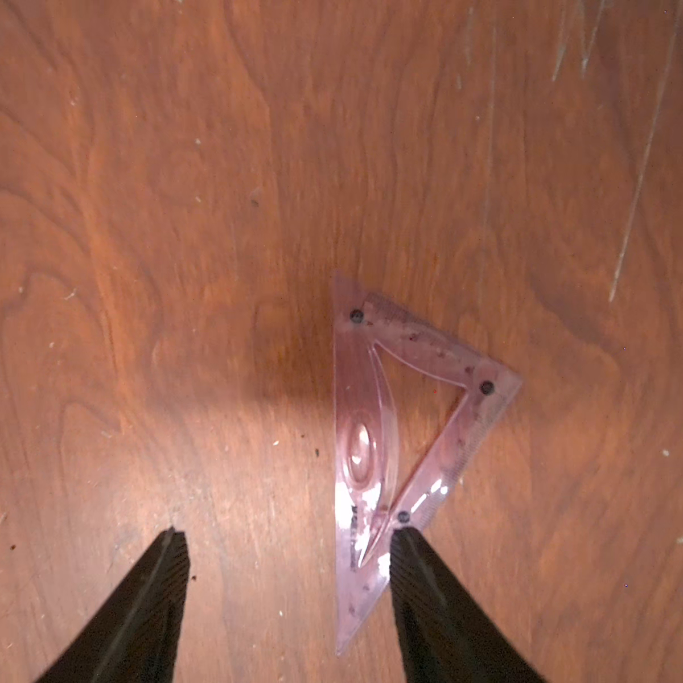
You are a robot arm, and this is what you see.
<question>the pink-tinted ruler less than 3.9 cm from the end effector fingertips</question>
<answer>no</answer>
